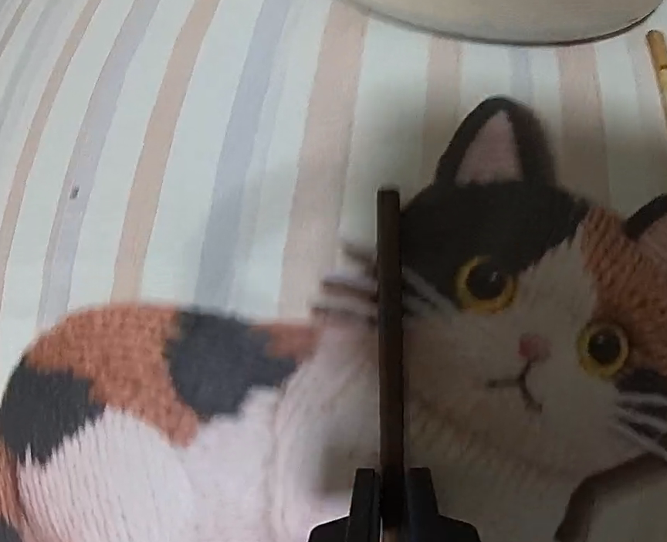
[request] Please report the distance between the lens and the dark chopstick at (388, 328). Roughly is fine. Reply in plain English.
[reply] Estimated at 12 cm.
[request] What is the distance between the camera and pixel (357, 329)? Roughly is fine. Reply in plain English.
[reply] That's 12 cm.
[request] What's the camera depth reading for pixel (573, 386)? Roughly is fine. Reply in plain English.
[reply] I'd estimate 11 cm.
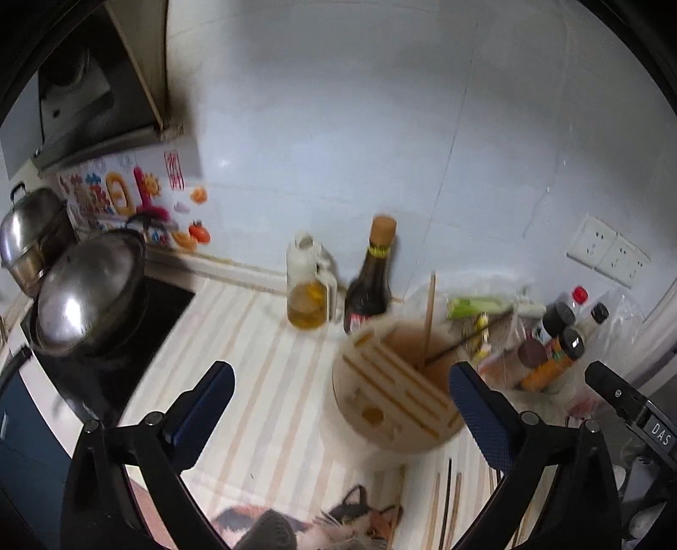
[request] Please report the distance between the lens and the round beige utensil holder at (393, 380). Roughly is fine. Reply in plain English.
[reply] Estimated at 22 cm.
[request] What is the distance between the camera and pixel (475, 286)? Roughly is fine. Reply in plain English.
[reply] That's 40 cm.
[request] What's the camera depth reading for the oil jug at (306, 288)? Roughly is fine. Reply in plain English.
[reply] I'd estimate 42 cm.
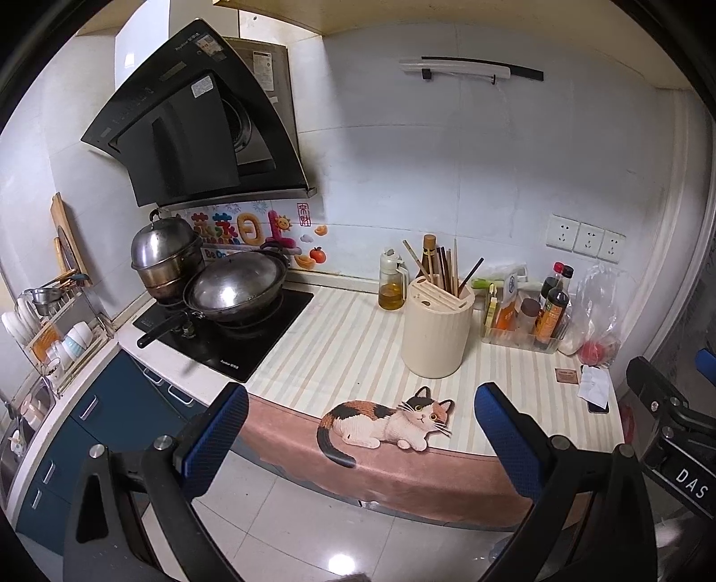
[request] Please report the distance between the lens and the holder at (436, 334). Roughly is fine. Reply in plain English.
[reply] Estimated at 56 cm.
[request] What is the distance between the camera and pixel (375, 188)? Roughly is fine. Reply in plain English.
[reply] That's 72 cm.
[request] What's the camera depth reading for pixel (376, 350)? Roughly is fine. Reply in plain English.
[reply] I'd estimate 74 cm.
